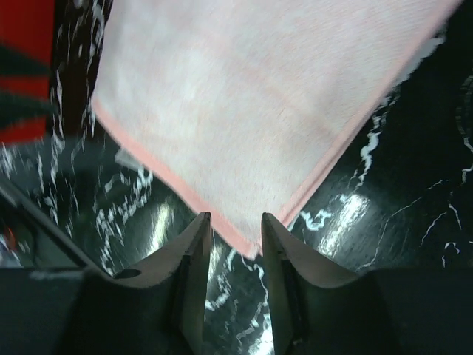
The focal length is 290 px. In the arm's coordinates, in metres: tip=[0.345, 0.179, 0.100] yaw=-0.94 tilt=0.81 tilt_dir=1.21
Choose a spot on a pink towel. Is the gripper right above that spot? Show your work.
Pink towel: at (240, 99)
Spot straight below the gripper: (291, 184)
Gap right in the image ≈ -0.042 m
Gap up in the image ≈ 0.064 m
Image right, in the arm's axes = (cos(yaw), sin(yaw)) = (cos(-0.94), sin(-0.94)) = (0.590, -0.808)
Image up, in the arm's axes = (-sin(yaw), cos(yaw)) = (0.808, 0.590)
Move = gap right × image right + gap up × image up = -0.042 × (0.590, -0.808) + 0.064 × (0.808, 0.590) = (0.027, 0.072) m
Goal = tip + move = (0.345, 0.179) + (0.027, 0.072) = (0.372, 0.251) m
Length of the move = √(0.027² + 0.072²) = 0.077 m
Lined up (within 0.02 m)? 0.077 ≥ 0.02, so no
